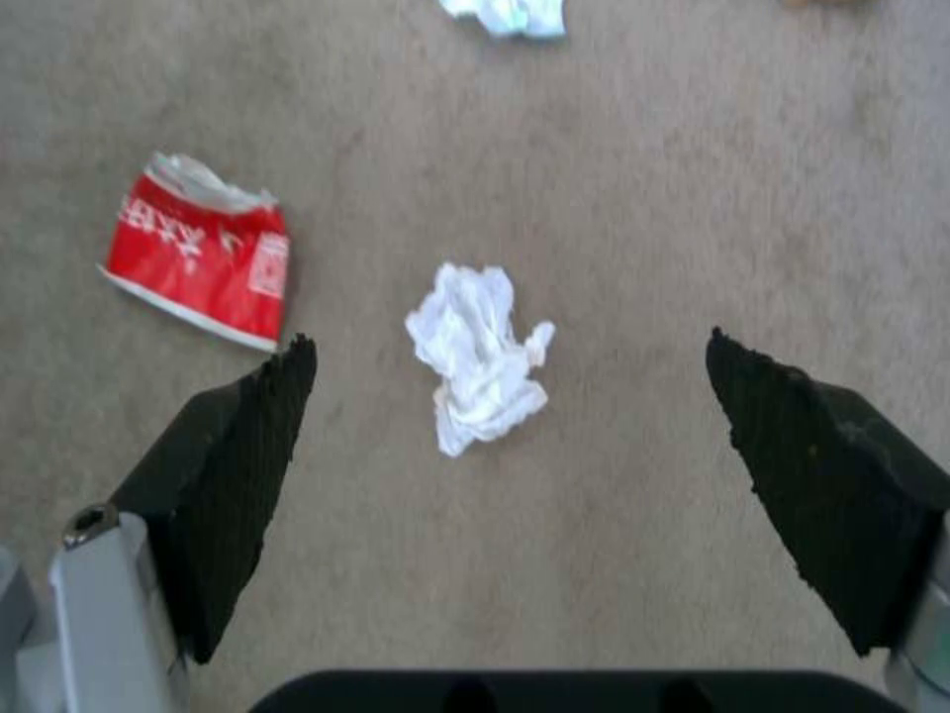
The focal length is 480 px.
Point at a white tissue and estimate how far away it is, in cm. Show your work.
Location: (460, 328)
Opposite edges: (430, 365), (553, 332)
Span in pixels = sqrt((553 - 430)^2 + (365 - 332)^2) = 127 px
True span: about 9.2 cm
Depth = focal length * true span / span in pixels = 480 * 9.2 / 127 = 34.8 cm
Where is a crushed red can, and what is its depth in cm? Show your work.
Location: (199, 244)
Opposite edges: (119, 209), (284, 282)
Span in pixels = sqrt((284 - 119)^2 + (282 - 209)^2) = 180 px
True span: about 14.9 cm
Depth = focal length * true span / span in pixels = 480 * 14.9 / 180 = 39.7 cm
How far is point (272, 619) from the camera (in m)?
0.326
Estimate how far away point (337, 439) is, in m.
0.356
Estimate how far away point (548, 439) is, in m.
0.350
